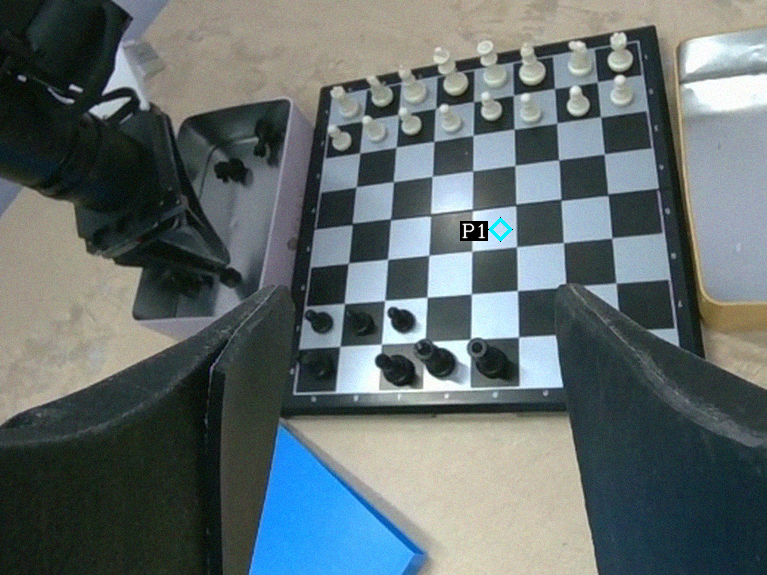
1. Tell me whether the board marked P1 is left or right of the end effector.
Right
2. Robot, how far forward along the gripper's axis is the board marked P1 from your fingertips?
19.9 centimeters
